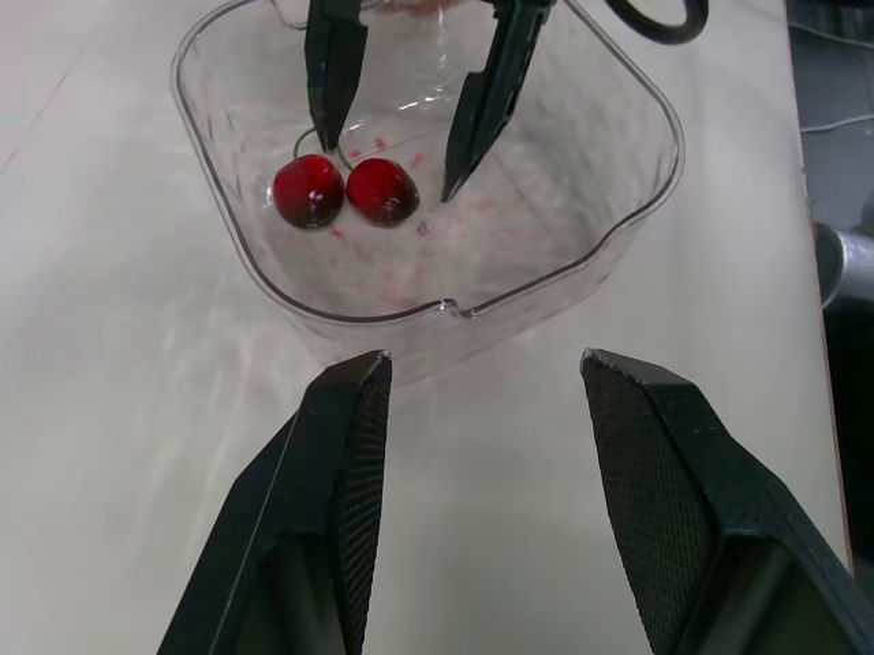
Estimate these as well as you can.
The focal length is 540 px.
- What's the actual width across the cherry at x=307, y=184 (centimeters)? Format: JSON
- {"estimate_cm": 3.2}
